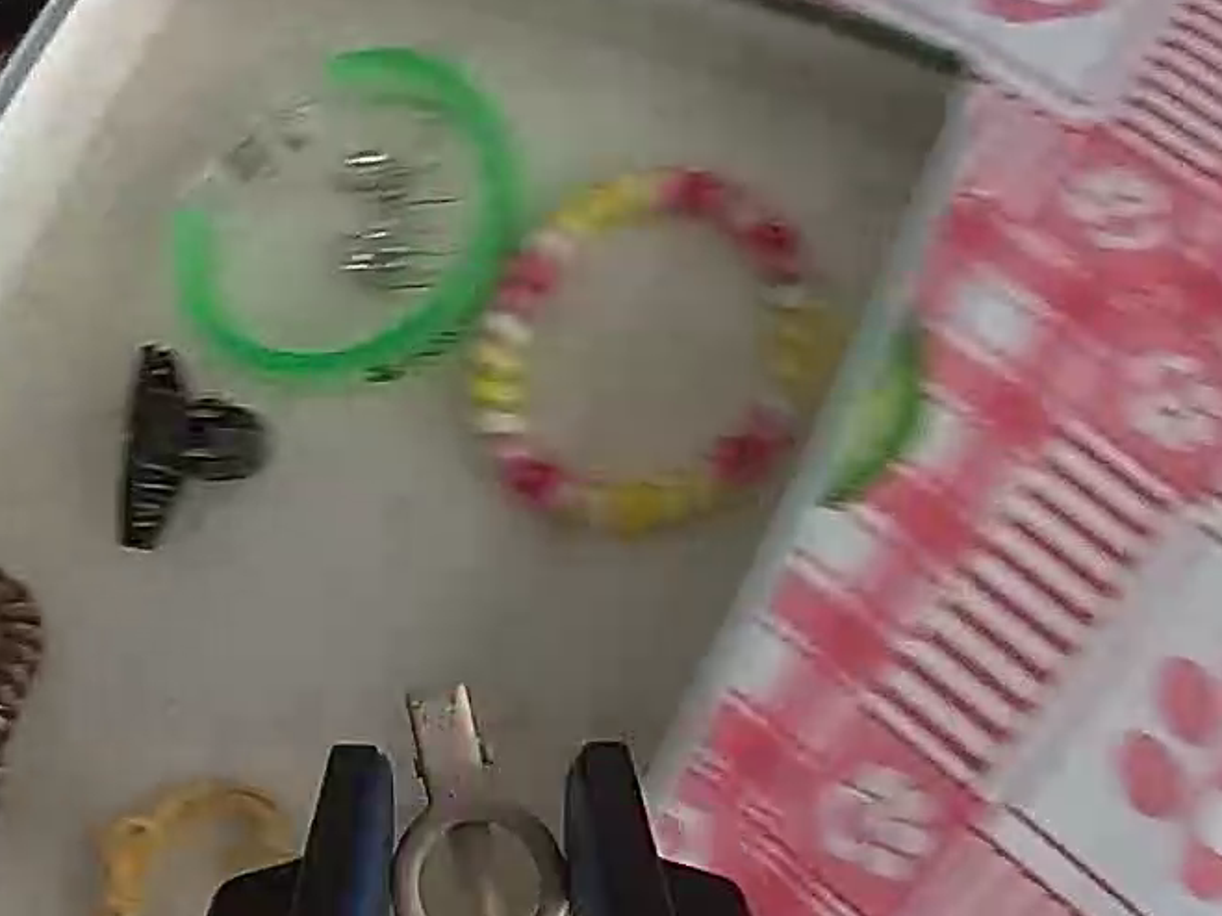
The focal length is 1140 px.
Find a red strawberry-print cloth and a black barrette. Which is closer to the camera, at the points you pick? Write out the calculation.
Red strawberry-print cloth: at (1217, 642), depth ≈ 16.7 cm
Black barrette: at (186, 432), depth ≈ 22.9 cm
Compare the depths: 16.7 < 22.9
Closer: red strawberry-print cloth
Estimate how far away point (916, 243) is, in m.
0.169
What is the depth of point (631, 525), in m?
0.204
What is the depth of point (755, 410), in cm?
20.1
